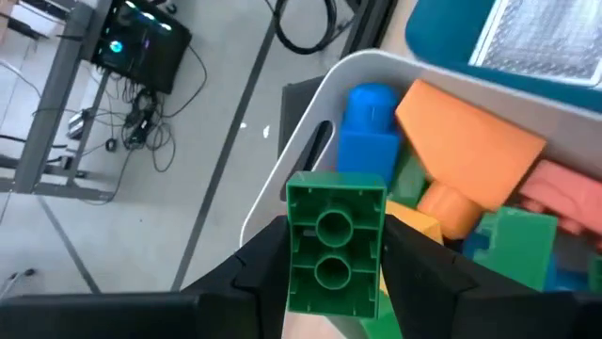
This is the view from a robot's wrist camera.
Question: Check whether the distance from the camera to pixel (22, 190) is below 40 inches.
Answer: Nope.

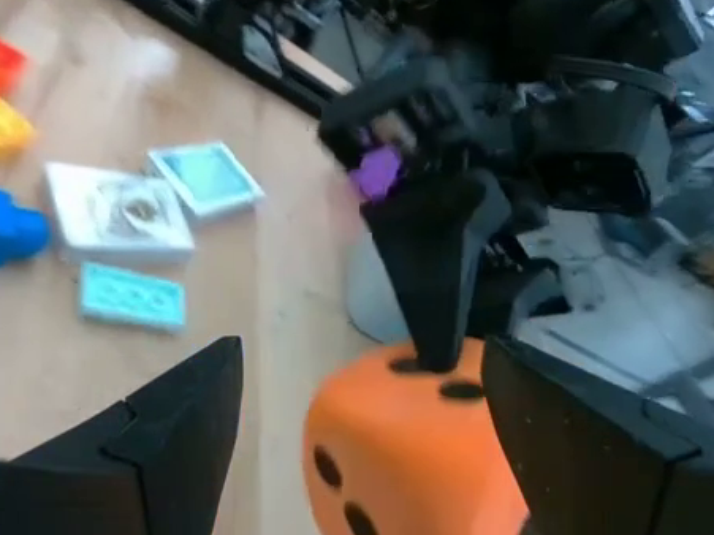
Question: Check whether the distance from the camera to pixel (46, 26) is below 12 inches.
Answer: Nope.

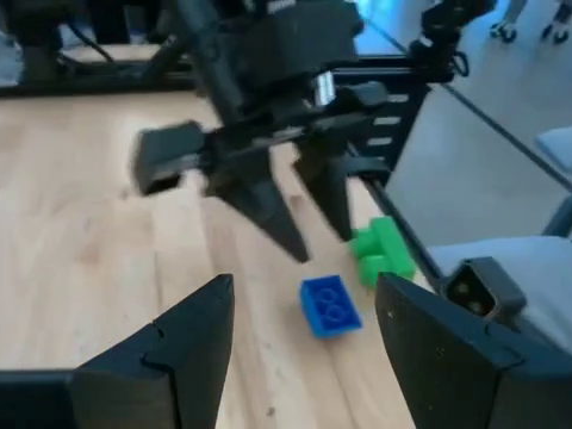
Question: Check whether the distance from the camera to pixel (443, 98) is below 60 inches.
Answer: Nope.

